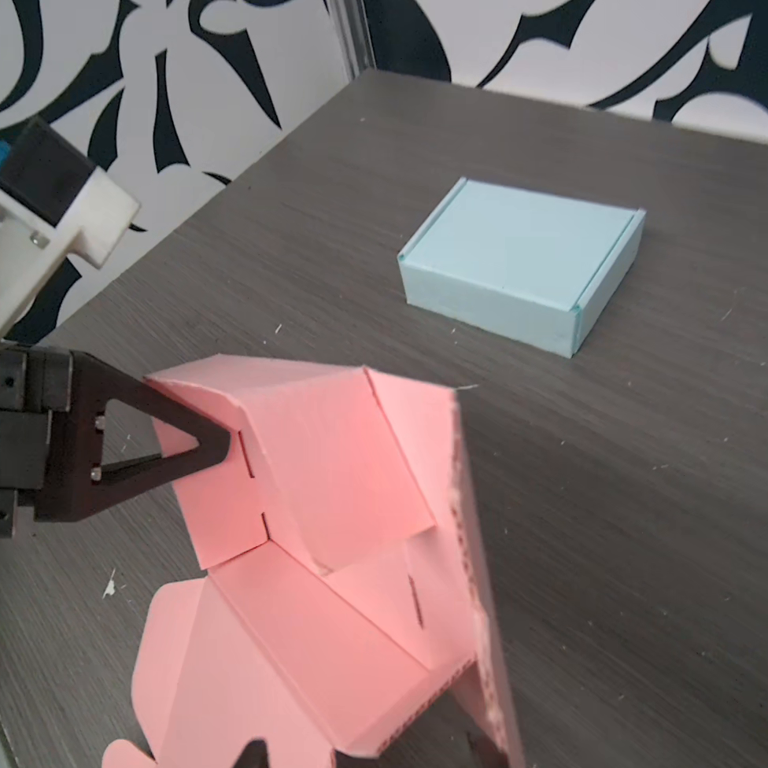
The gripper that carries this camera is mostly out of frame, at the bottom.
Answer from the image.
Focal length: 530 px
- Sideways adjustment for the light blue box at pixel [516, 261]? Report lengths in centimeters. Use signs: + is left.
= -11.2
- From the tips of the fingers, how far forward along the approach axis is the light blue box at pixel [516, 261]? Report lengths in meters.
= 0.344
